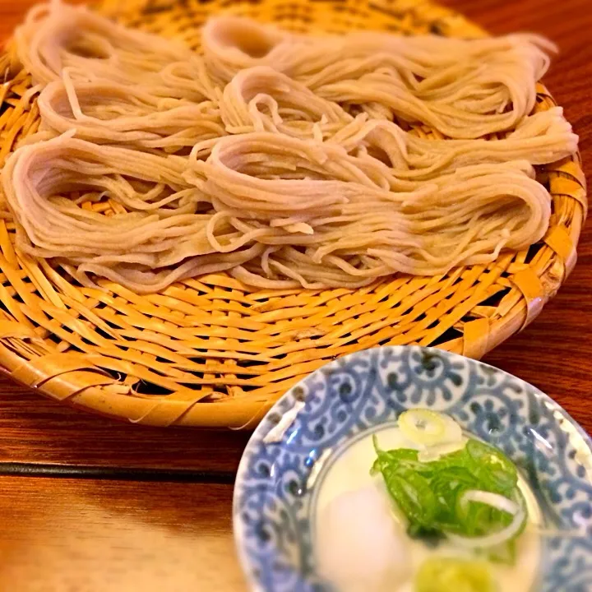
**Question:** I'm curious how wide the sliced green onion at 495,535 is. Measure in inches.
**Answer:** 0.8 inches

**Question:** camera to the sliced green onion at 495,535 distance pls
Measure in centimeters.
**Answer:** 27.3 centimeters

